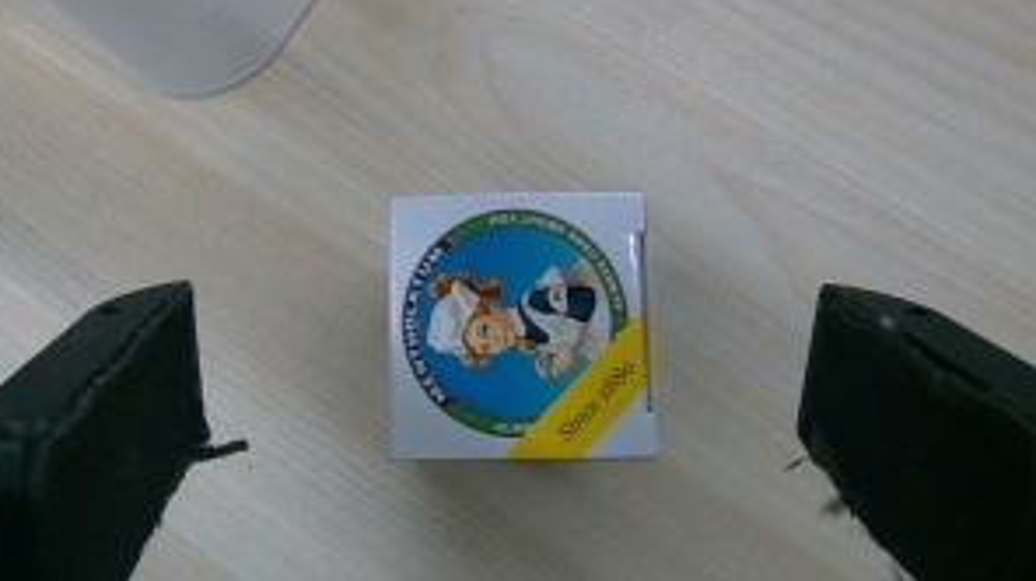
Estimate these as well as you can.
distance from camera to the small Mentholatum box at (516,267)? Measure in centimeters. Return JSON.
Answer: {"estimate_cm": 12.7}
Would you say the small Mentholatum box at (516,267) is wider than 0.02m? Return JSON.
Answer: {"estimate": true}
